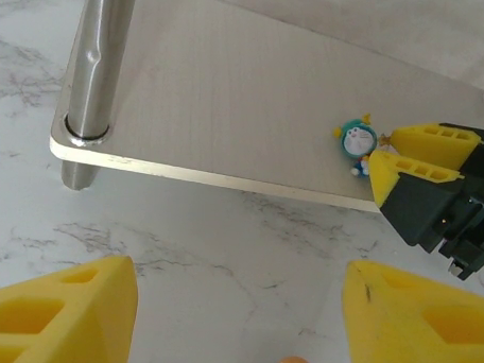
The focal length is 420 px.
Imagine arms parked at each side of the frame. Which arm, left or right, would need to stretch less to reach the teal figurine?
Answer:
Right
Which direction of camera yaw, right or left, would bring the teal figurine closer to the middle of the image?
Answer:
Right
